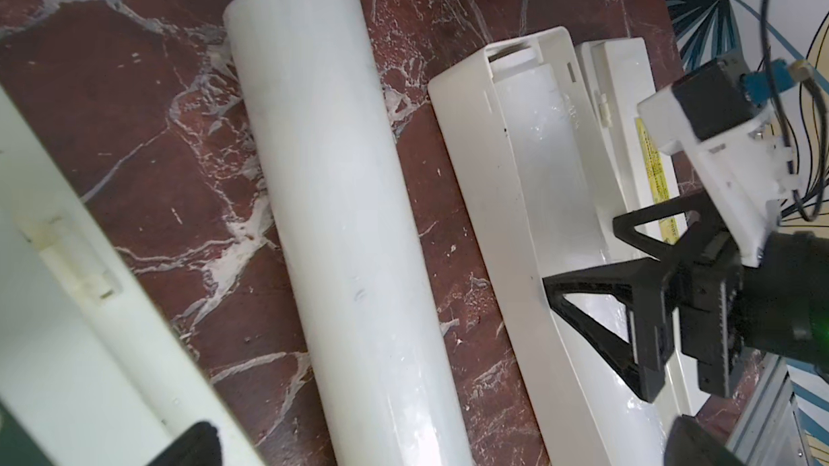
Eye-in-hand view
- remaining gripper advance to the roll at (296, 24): 147 mm
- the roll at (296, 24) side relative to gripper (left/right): left
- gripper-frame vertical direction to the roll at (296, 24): up
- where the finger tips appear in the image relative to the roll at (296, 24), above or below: below
